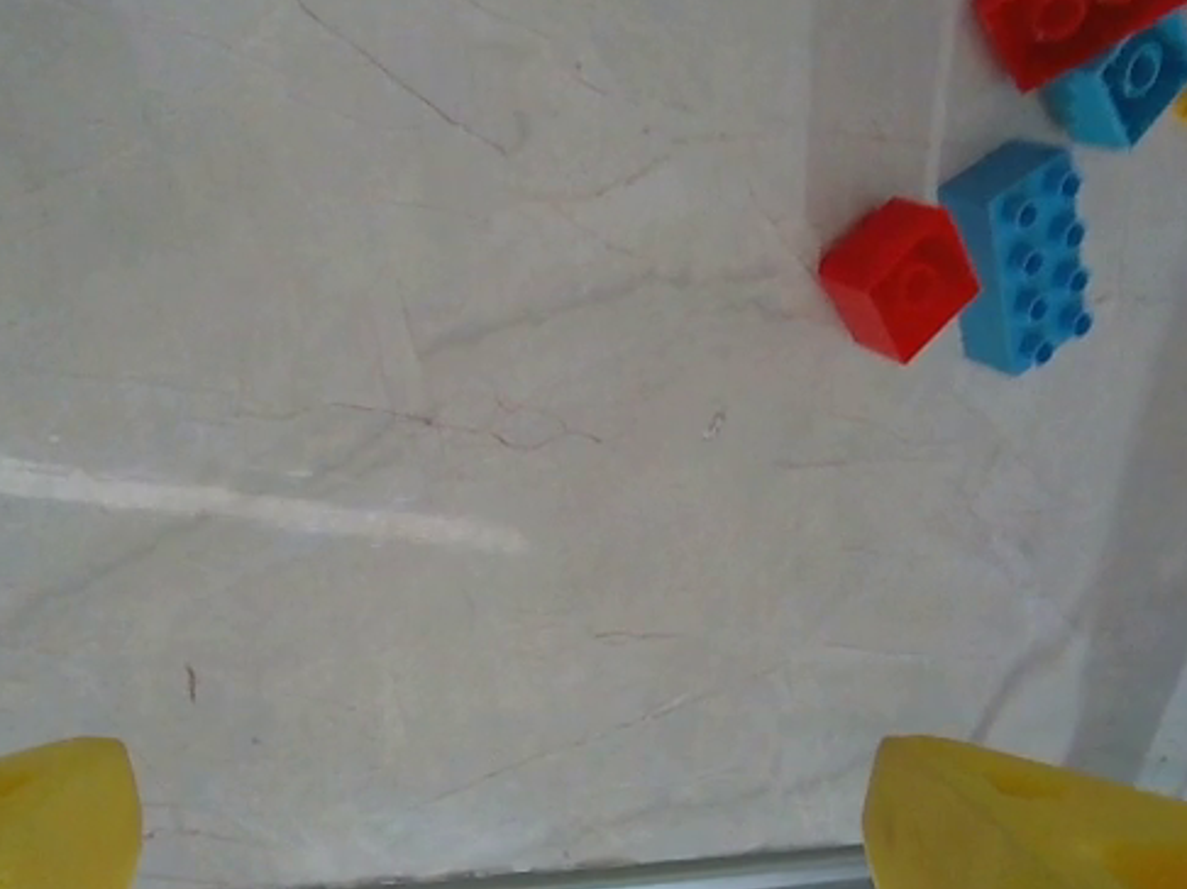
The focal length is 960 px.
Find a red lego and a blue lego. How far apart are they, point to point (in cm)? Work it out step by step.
Red lego: pixel (895, 277), depth ≈ 25.7 cm
Blue lego: pixel (1024, 255), depth ≈ 27.2 cm
Gap across the image ≈ 4.4 cm
Depth gap = 27.2 - 25.7 = 1.5 cm
Total distance = √(gap across the image² + depth gap²) = √(4.4² + 1.5²) = 4.6 cm
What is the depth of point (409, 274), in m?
0.223
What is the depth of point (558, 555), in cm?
27.4
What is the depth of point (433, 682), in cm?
27.2
